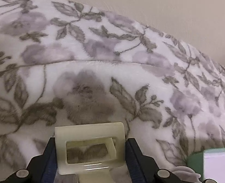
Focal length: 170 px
The range from the camera to the cream rectangular hair clip near [90, 144] is 11.7 cm.
Subtracting the depth of the point at [77, 52] from that of the point at [137, 44] gives 5.0 cm.
Behind the point at [36, 8], at a greater camera distance, sits the point at [160, 22], by 8.2 cm.
Seen from the camera, the point at [1, 11] lies at a depth of 20.8 cm.
The camera sees the point at [32, 2] at a depth of 23.7 cm.
